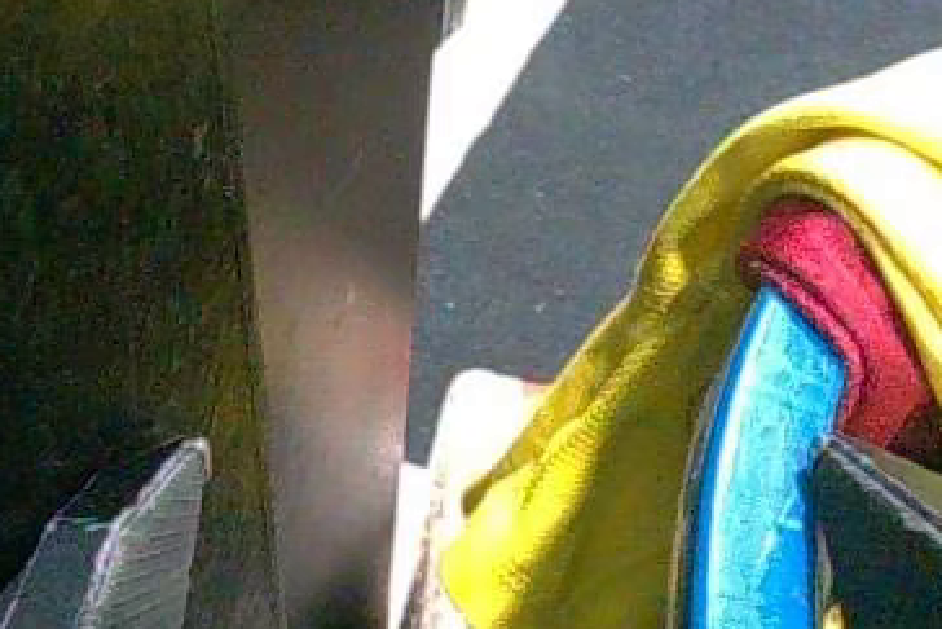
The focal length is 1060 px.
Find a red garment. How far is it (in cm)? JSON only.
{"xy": [834, 280], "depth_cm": 11.7}
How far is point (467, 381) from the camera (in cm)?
56.5
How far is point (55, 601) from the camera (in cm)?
8.0
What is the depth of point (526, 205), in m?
0.885
